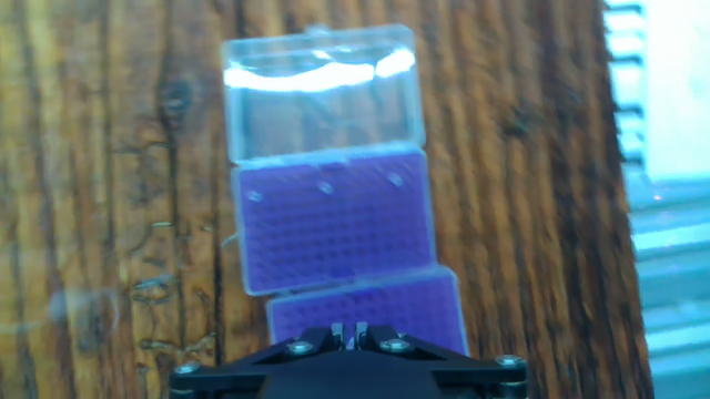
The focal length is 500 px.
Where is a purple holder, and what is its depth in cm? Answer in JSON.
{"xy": [413, 303], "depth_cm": 31.9}
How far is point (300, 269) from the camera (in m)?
0.314
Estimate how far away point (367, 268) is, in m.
0.317
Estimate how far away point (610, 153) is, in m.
0.371
